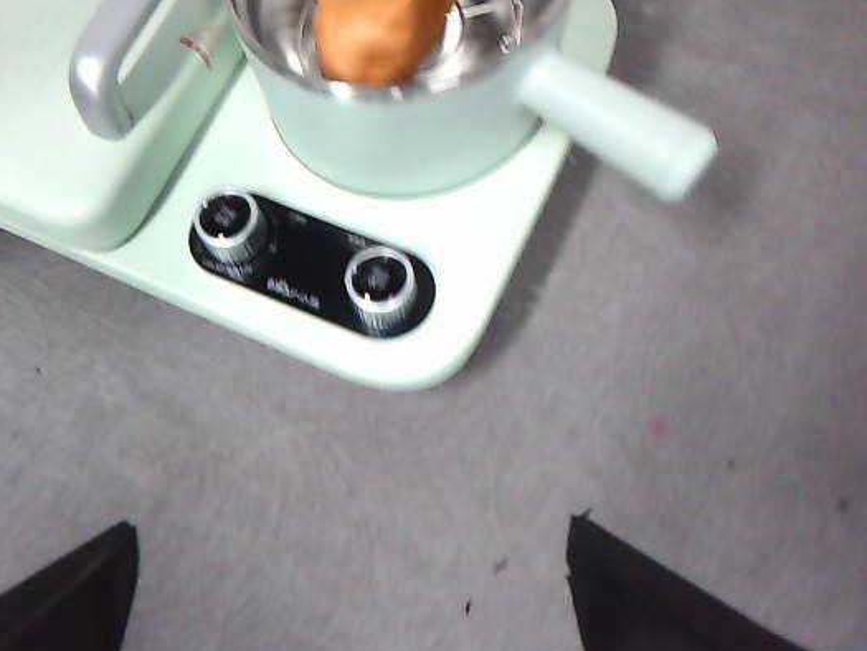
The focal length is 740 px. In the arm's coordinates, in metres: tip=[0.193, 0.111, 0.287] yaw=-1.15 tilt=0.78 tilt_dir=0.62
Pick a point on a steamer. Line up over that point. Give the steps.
Steamer: pixel (405, 113)
Spot straight below the gripper: (453, 630)
Offset right in the image ≈ -0.004 m
Offset up in the image ≈ 0.199 m
Image right, in the arm's axes = (cos(yaw), sin(yaw)) = (cos(-1.15), sin(-1.15)) = (0.408, -0.913)
Image up, in the arm's axes = (-sin(yaw), cos(yaw)) = (0.913, 0.408)
Move = offset right * image right + offset up * image up = -0.004 * (0.408, -0.913) + 0.199 * (0.913, 0.408) = (0.180, 0.085) m
New position = tip + move = (0.193, 0.111) + (0.180, 0.085) = (0.373, 0.196) m
Length of the move = sqrt(0.180^2 + 0.085^2) = 0.199 m
Already lined up (within 0.02 m)? 0.199 >= 0.02, so no
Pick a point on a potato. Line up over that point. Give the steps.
Potato: pixel (380, 22)
Spot straight below the gripper: (453, 630)
Offset right in the image ≈ -0.013 m
Offset up in the image ≈ 0.240 m
Image right, in the arm's axes = (cos(yaw), sin(yaw)) = (cos(-1.15), sin(-1.15)) = (0.408, -0.913)
Image up, in the arm's axes = (-sin(yaw), cos(yaw)) = (0.913, 0.408)
Move = offset right * image right + offset up * image up = -0.013 * (0.408, -0.913) + 0.240 * (0.913, 0.408) = (0.214, 0.110) m
New position = tip + move = (0.193, 0.111) + (0.214, 0.110) = (0.407, 0.221) m
Length of the move = sqrt(0.214^2 + 0.110^2) = 0.241 m
Already lined up (within 0.02 m)? 0.241 >= 0.02, so no
